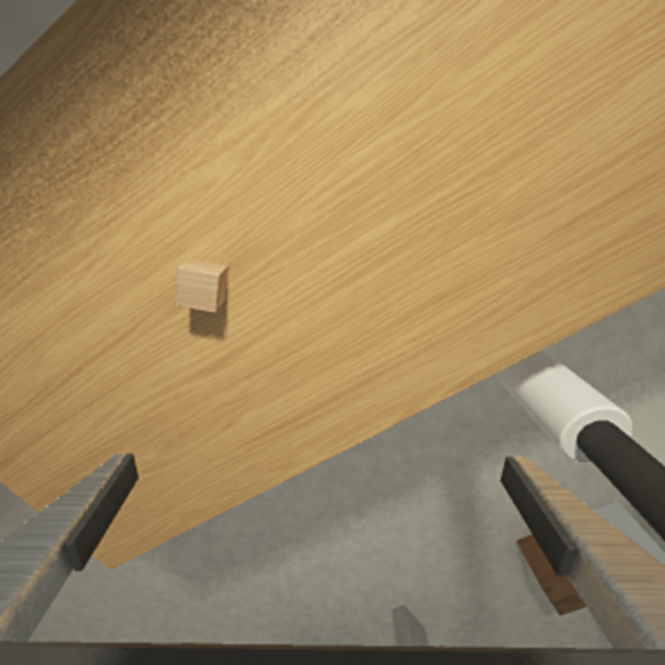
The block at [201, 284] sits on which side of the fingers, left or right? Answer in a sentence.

The lateral correction needed for the block at [201, 284] is to the left.

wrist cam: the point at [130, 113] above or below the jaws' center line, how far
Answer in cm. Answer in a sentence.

The up/down offset of the point at [130, 113] from the tool axis, in the gripper's frame, is 13.8 centimeters up.

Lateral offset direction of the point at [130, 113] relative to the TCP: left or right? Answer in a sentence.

Measured against the claw, the point at [130, 113] lies left.

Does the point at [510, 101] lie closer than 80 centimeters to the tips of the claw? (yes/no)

yes

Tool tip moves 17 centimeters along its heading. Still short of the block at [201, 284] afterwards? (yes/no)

yes

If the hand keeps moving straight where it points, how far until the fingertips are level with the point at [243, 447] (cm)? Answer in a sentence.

The fingertips would draw level with the point at [243, 447] after a forward move of 33.6 centimeters.

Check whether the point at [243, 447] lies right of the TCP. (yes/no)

no

